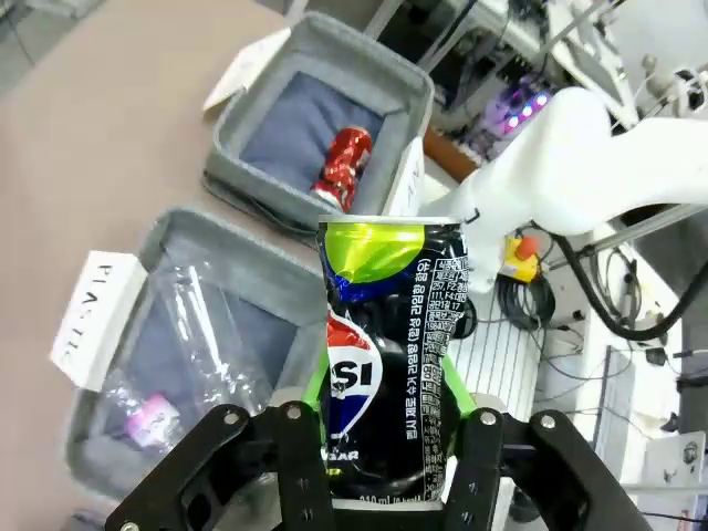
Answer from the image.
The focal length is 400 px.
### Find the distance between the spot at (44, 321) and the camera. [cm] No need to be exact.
35 cm

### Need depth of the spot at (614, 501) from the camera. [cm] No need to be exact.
7 cm

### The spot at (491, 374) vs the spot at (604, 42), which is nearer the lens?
the spot at (491, 374)

